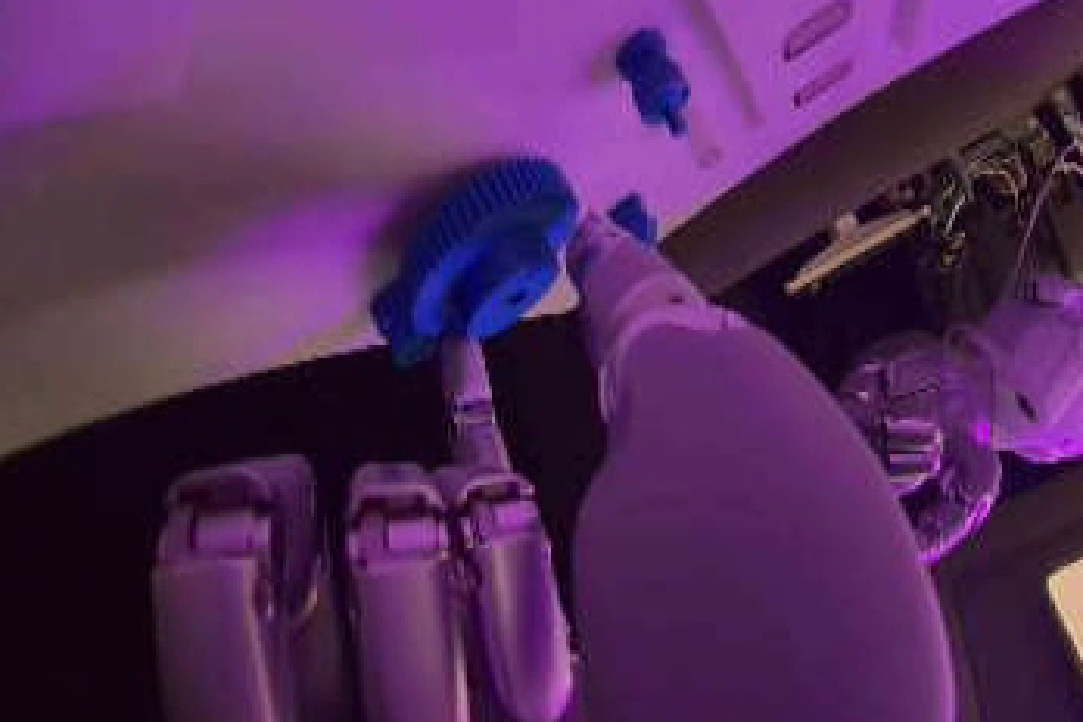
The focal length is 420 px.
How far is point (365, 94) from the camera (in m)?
0.063
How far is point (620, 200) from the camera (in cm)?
16.6
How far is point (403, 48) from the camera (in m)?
0.058
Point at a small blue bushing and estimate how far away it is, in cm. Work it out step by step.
Pixel: (490, 250)
Edge pixels: (394, 348), (563, 178)
Span in the image = sqrt((563 - 394)**2 + (348 - 178)**2) = 240 px
Real span ~ 7.2 cm
Distance = focal length * real span / span in the image = 420 * 7.2 / 240 = 12.6 cm
